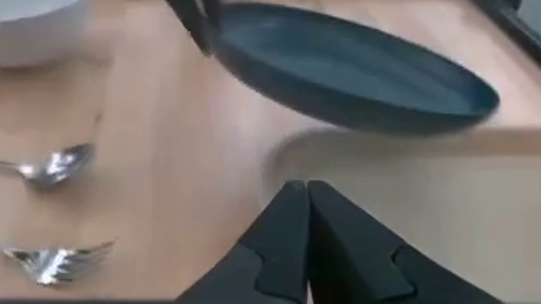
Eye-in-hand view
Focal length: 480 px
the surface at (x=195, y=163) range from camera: 38.8cm
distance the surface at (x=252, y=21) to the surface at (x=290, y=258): 30.3cm
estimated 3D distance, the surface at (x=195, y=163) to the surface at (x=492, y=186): 24.3cm
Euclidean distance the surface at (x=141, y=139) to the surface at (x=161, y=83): 8.3cm
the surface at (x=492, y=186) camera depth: 39.6cm
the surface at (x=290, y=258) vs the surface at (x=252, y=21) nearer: the surface at (x=290, y=258)
